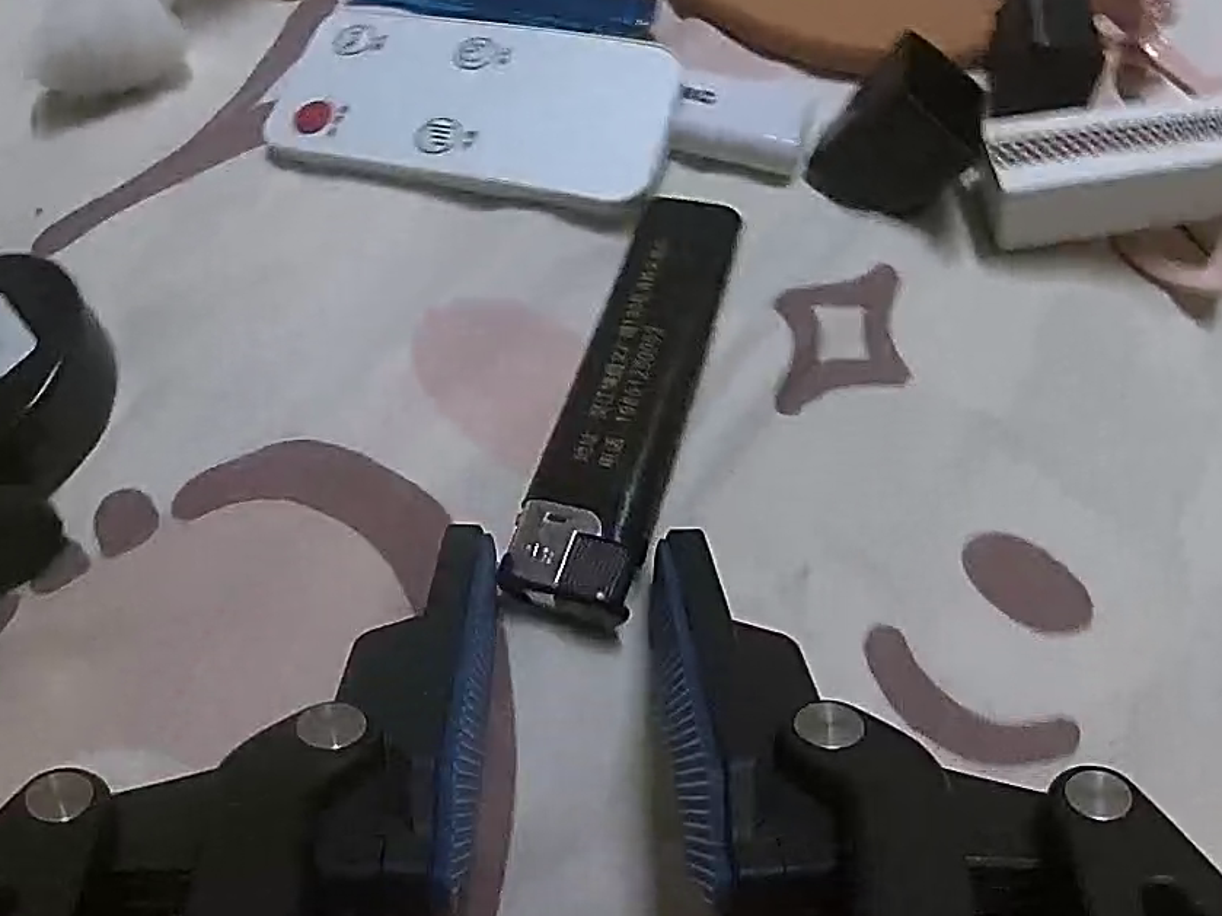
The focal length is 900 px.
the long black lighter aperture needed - 18 millimetres
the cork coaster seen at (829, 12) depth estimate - 196 millimetres
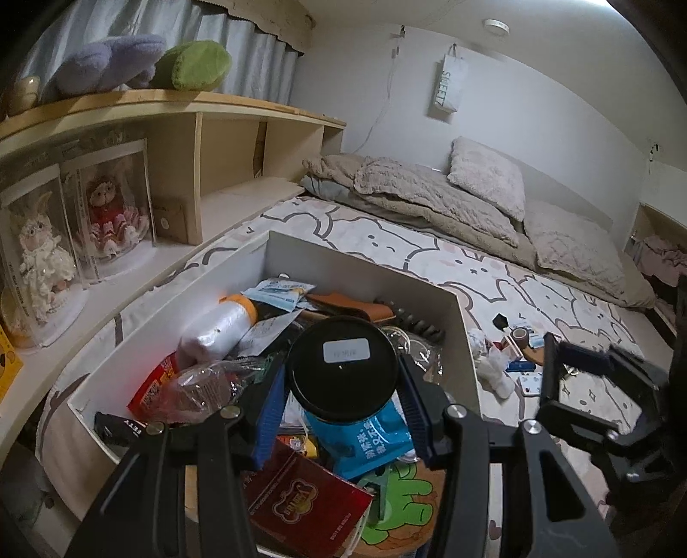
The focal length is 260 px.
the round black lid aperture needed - 47 millimetres
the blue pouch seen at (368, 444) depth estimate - 154 millimetres
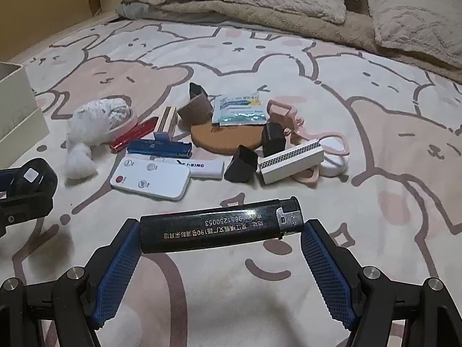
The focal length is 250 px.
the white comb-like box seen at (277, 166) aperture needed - 24 millimetres
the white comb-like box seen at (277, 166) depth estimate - 230 millimetres
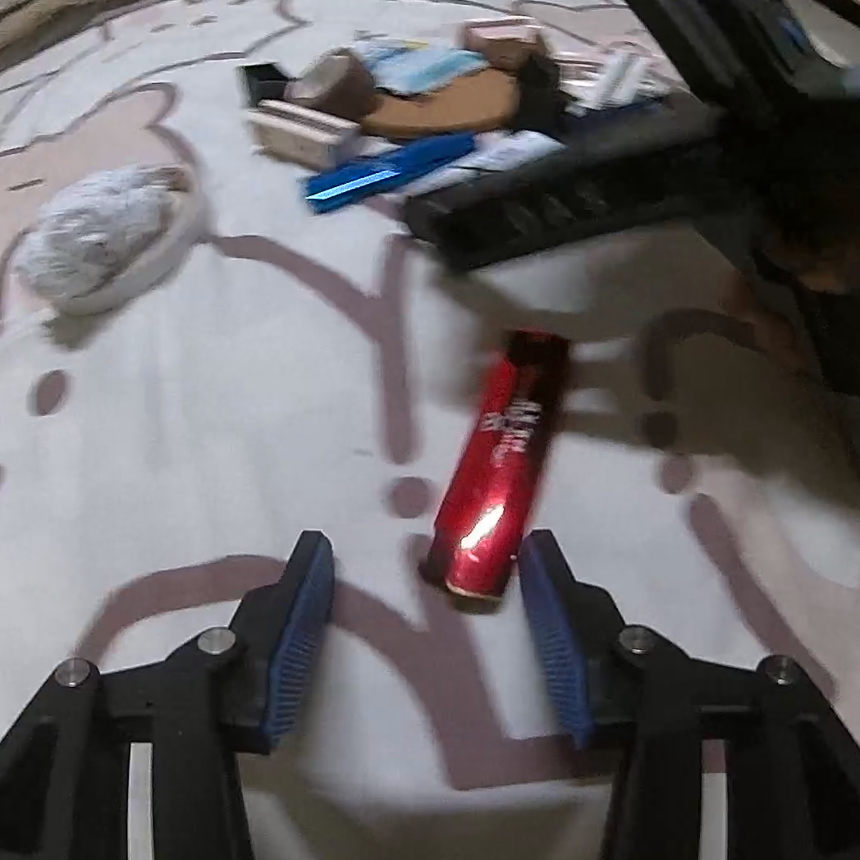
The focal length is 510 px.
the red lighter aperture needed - 21 millimetres
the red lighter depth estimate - 122 millimetres
